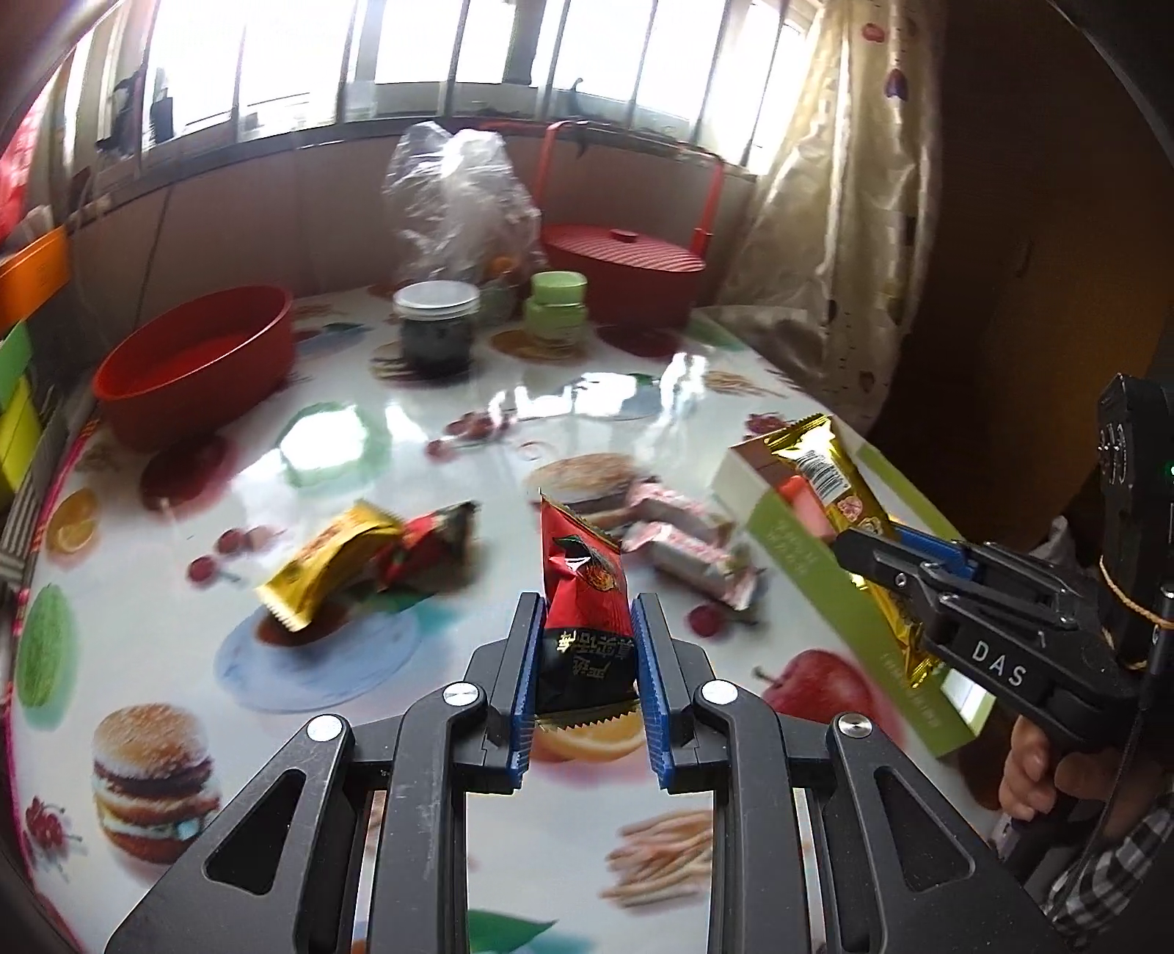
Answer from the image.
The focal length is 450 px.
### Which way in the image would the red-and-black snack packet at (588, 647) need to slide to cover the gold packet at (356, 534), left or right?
left

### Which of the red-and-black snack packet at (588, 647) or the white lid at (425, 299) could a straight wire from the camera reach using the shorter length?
the red-and-black snack packet

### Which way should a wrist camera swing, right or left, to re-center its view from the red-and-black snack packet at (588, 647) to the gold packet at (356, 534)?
left

